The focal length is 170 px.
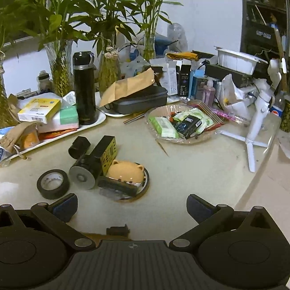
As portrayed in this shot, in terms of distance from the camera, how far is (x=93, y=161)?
31.3 cm

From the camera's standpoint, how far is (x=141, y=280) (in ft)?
0.12

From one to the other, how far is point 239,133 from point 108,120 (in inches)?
18.46

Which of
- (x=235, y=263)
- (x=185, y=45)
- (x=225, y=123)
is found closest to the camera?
(x=235, y=263)

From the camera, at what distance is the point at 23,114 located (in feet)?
1.29

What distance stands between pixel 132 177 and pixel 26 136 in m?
0.32

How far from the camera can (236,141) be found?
1.667 ft

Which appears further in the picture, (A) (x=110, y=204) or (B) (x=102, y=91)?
(B) (x=102, y=91)

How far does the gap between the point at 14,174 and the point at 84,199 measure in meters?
0.22

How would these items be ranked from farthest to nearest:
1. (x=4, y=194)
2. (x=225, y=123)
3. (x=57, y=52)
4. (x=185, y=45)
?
(x=185, y=45)
(x=225, y=123)
(x=57, y=52)
(x=4, y=194)

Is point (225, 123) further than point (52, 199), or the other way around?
point (225, 123)

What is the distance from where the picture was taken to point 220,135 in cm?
52.8

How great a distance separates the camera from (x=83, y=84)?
1.504 ft

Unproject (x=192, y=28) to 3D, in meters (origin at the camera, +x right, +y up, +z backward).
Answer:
(0.443, 1.042, -1.182)

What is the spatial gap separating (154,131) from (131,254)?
0.44 metres

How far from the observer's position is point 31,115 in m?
0.40

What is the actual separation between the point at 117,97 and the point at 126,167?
28.8cm

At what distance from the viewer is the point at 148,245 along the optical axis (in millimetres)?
54

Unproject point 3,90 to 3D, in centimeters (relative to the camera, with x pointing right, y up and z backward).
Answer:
(-48.8, 20.4, -40.8)

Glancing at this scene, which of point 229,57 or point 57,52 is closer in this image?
point 57,52

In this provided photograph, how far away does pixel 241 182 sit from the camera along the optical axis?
35.8cm

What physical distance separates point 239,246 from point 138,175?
264mm

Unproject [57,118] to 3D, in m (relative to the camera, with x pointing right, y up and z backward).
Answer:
(-0.261, 0.081, -0.446)
